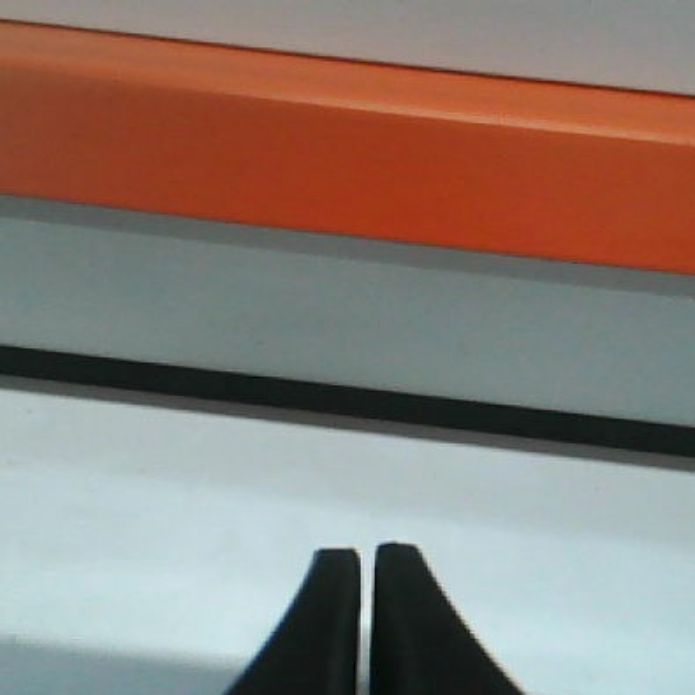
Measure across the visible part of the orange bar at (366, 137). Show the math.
Physical span ≈ 3.0 cm
Edges: (356, 235), (375, 66)
Apparent span = sqrt((375 - 356)^2 + (235 - 66)^2) = 170 px
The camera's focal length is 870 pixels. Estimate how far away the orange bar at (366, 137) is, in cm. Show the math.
Depth = focal length * physical span / apparent span = 870 * 3.0 / 170 = 15.4 cm
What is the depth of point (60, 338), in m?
0.19
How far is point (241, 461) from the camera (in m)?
0.17
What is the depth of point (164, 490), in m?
0.17
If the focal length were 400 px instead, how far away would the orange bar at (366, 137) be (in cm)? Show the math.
Depth = focal length * physical span / apparent span = 400 * 3.0 / 170 = 7.1 cm
